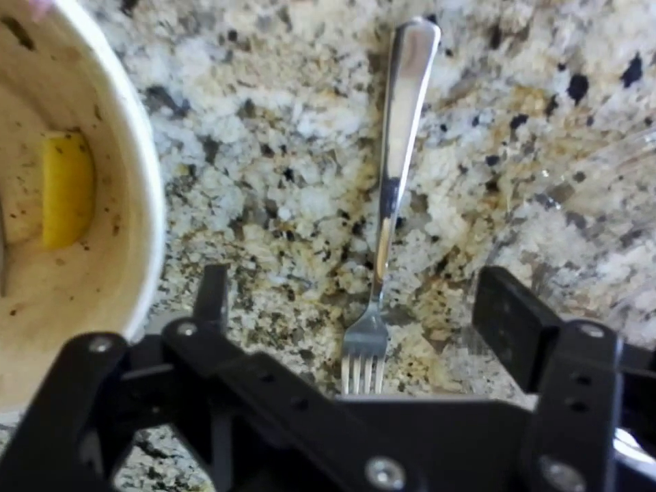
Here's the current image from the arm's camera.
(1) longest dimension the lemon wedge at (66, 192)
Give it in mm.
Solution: The longest measurement of the lemon wedge at (66, 192) is around 56 millimetres.
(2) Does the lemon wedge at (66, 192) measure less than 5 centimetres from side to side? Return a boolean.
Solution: True
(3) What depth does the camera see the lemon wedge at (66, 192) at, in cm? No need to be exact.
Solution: The lemon wedge at (66, 192) lies at roughly 23 centimetres from the camera.
